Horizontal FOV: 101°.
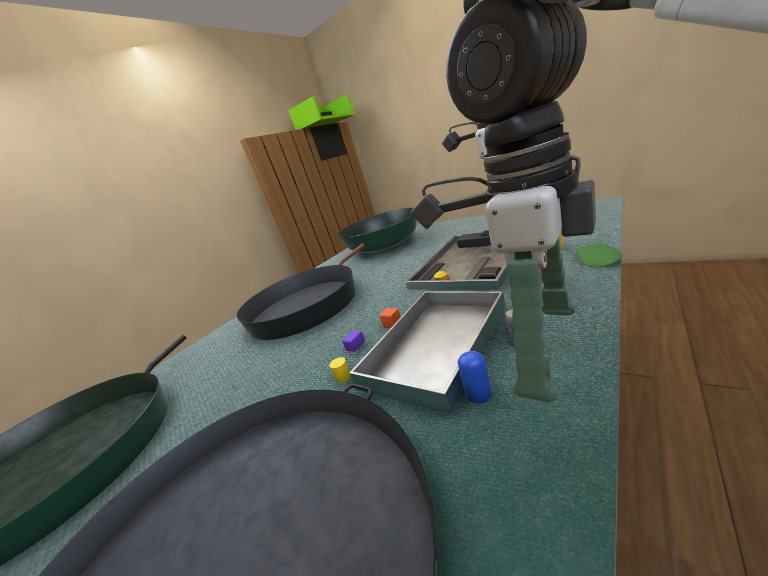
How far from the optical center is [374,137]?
9.764 ft

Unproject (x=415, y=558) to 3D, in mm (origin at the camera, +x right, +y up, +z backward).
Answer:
(43, -369, -430)

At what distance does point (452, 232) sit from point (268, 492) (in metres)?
1.513

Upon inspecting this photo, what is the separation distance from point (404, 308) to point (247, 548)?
76.1 centimetres

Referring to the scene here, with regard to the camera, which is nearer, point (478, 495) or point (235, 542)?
point (478, 495)

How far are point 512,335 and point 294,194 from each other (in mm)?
2193

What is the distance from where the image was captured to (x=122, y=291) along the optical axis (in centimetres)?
183.8

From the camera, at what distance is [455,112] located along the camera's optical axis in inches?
98.23

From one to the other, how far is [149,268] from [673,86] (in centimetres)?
328.4

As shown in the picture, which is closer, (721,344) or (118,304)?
(721,344)

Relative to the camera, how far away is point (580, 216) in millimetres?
240

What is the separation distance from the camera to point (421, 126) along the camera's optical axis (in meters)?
2.691

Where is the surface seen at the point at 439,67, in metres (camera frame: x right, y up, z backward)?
(0.424, 1.685, -2.406)

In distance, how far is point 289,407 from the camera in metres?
0.769

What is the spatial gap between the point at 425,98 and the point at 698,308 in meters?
2.318

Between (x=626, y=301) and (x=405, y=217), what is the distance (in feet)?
4.837

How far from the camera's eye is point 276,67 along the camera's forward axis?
265.5 cm

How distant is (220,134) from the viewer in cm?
228.6

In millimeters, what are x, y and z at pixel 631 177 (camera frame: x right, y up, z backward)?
(1654, 738, -2104)

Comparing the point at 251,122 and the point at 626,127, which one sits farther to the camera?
the point at 251,122

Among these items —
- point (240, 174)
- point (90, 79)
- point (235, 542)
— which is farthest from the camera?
point (240, 174)

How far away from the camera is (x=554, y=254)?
32.5 cm

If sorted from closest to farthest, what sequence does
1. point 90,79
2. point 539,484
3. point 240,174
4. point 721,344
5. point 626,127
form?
point 539,484, point 721,344, point 90,79, point 626,127, point 240,174
